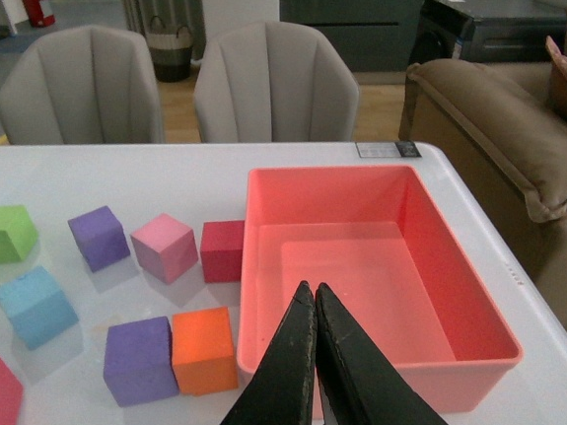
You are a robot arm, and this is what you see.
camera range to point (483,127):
1116 millimeters.
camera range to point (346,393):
70 millimeters.
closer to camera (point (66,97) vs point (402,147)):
Point (402,147).
